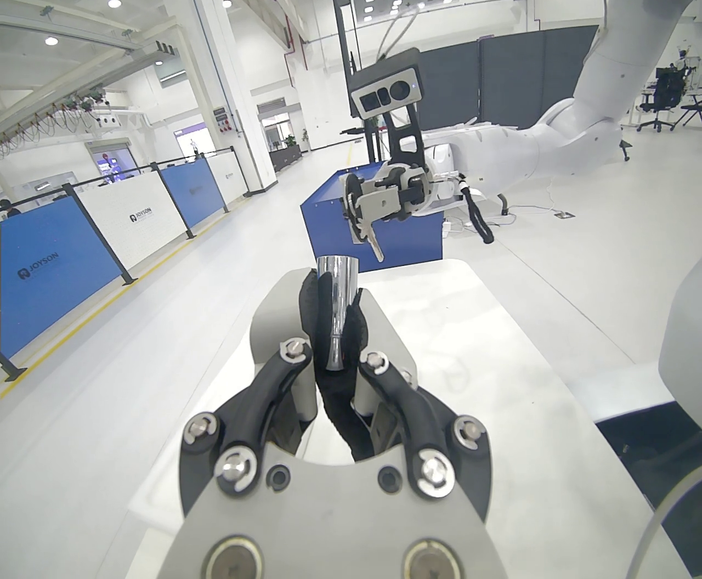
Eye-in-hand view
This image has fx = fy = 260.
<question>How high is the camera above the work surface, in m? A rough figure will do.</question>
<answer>About 0.37 m</answer>
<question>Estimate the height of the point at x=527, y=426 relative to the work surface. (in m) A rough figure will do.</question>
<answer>About 0.00 m</answer>
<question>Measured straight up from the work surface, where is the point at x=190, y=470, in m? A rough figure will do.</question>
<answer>About 0.31 m</answer>
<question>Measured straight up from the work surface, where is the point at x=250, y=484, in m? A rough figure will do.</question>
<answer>About 0.31 m</answer>
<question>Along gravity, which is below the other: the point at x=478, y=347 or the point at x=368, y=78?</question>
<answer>The point at x=478, y=347</answer>
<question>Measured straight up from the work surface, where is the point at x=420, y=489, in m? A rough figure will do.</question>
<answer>About 0.31 m</answer>
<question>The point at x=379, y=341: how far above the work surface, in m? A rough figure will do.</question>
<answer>About 0.30 m</answer>
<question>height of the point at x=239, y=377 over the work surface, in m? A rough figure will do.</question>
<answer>About 0.03 m</answer>
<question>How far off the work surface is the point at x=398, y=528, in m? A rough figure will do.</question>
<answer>About 0.30 m</answer>
